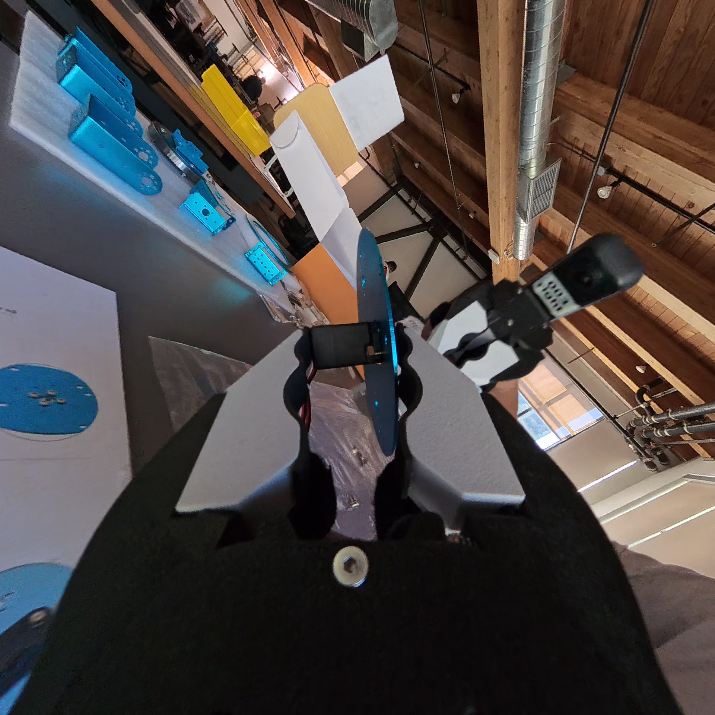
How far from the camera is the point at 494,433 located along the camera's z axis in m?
0.079

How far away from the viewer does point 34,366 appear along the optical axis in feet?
0.411

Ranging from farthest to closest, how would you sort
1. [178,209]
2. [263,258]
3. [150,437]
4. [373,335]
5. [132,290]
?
[263,258], [178,209], [132,290], [150,437], [373,335]

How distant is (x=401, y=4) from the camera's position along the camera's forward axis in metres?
4.082

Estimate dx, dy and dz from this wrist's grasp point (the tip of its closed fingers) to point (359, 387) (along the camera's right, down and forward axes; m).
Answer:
(0.004, 0.066, 0.372)

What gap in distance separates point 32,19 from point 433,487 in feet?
1.880

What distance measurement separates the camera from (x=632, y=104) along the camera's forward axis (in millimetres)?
2463

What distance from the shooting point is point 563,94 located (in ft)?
9.018

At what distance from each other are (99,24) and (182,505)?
1368 millimetres

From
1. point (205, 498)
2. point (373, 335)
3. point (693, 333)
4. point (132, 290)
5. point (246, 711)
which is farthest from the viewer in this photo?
point (693, 333)

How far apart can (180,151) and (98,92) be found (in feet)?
0.367

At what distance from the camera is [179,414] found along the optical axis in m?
0.172

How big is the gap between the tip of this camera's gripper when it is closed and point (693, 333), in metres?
5.101

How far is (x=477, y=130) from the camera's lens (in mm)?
4389

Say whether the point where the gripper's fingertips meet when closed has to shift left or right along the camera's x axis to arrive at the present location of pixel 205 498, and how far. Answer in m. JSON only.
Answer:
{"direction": "left", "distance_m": 0.032}

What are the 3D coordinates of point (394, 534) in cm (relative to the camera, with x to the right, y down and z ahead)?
(0.8, 4.0, 6.7)

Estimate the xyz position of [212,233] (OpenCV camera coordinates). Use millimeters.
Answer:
(-179, -153, 370)

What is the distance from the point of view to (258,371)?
10.2 centimetres

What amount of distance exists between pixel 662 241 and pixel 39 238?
4382 mm

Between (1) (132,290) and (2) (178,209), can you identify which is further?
(2) (178,209)

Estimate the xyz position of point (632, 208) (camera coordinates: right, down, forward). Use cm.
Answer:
(287.6, -155.8, 314.2)

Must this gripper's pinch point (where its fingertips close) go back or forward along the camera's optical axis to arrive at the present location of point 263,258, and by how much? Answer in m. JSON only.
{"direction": "forward", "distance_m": 0.270}

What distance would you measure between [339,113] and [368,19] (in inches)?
143.76

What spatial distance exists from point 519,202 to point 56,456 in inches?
173.15

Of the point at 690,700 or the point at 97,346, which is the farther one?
the point at 690,700

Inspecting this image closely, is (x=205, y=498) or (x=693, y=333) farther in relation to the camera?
(x=693, y=333)

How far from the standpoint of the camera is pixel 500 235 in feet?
14.773
